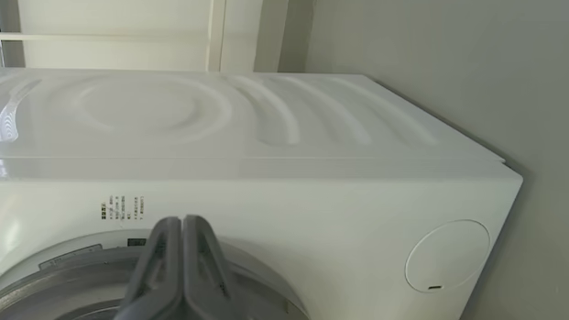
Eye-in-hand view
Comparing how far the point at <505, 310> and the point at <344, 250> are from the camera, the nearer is the point at <344, 250>.
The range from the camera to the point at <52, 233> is 40.8 cm.
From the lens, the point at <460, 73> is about 66.8 cm away.
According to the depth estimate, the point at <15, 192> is 37.4 cm from the camera.
